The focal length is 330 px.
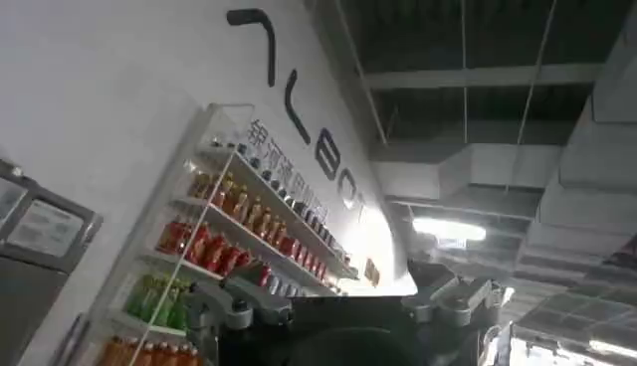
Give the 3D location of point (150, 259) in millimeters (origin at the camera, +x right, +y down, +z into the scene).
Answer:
(-894, 362, 1707)

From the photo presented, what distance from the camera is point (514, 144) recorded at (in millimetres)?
4150

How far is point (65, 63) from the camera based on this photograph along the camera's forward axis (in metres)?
1.353

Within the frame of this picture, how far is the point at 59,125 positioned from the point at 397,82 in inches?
129.96

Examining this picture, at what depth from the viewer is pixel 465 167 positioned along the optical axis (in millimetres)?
4965

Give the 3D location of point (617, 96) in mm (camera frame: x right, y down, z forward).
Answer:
(2240, -702, 2476)

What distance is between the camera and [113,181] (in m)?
1.603

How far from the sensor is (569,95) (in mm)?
3637

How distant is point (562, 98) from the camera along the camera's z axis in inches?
146.23

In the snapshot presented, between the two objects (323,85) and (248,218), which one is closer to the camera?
(248,218)

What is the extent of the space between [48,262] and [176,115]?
139.5 centimetres

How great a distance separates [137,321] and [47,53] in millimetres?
1203

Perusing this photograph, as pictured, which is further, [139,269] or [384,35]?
[384,35]

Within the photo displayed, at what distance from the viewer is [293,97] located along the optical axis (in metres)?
2.999

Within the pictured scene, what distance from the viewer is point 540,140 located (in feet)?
13.041

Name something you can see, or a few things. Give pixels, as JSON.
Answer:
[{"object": "ceiling strip light", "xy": [448, 229]}]

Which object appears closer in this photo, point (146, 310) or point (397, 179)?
point (146, 310)

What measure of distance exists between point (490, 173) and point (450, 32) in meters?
2.295
